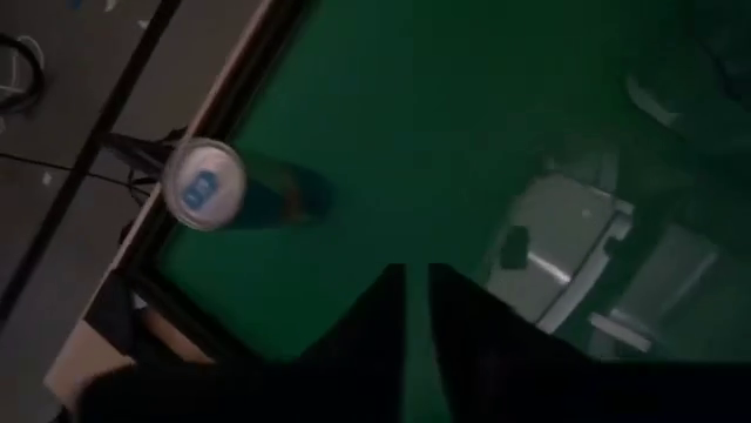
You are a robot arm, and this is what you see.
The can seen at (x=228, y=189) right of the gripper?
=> Nope.
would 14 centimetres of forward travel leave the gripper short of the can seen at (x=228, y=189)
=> Nope.
